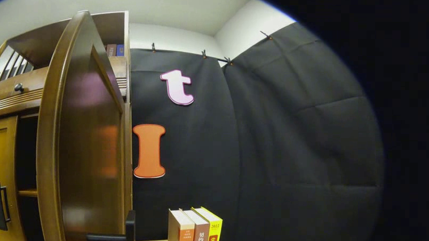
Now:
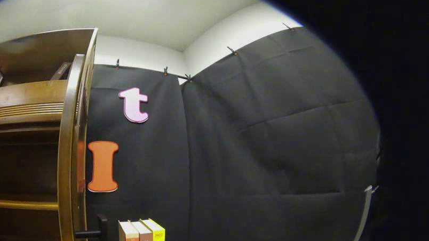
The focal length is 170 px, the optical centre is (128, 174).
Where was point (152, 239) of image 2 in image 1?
[208, 230]
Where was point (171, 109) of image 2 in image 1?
[216, 92]
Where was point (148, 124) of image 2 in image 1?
[194, 106]
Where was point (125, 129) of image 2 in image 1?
[171, 112]
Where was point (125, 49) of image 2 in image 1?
[156, 34]
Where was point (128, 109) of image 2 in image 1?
[172, 91]
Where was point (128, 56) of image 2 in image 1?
[162, 41]
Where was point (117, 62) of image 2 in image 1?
[152, 46]
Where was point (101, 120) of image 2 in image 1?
[145, 102]
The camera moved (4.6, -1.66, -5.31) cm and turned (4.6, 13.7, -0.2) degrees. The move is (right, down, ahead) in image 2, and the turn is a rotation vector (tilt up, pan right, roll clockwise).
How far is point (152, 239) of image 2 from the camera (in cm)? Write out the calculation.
Match in image 1: (208, 230)
Lens distortion: too large to triangulate
Estimated depth ≈ 49.9 cm
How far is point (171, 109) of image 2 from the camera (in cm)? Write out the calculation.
Match in image 1: (216, 92)
Lens distortion: too large to triangulate
Estimated depth ≈ 112.8 cm
